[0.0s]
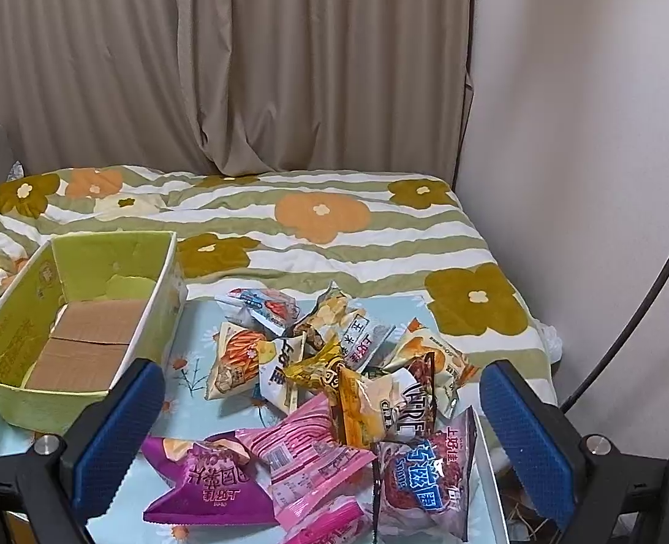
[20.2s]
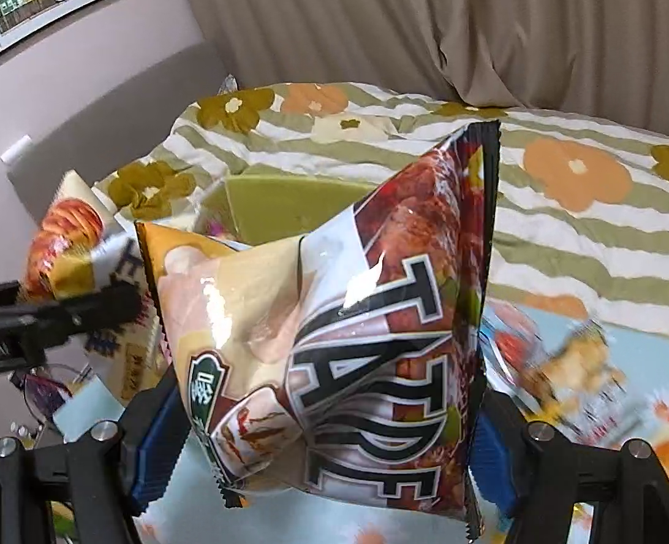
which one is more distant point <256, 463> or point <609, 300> point <609, 300>
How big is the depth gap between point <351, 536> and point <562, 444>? 20.5 centimeters
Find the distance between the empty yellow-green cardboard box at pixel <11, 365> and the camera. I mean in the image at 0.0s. 37.1 centimeters
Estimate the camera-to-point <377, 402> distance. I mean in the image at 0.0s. 37.4 centimeters
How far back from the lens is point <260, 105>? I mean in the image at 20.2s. 126.2 centimeters
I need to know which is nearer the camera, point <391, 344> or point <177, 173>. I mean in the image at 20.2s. point <391, 344>
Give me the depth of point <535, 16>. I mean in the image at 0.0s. 83.1 centimeters
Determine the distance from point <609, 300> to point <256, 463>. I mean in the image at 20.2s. 70.5 centimeters
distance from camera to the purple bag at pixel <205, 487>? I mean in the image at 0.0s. 27.5 centimeters
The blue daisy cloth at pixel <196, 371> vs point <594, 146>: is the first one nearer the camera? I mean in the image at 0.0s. yes
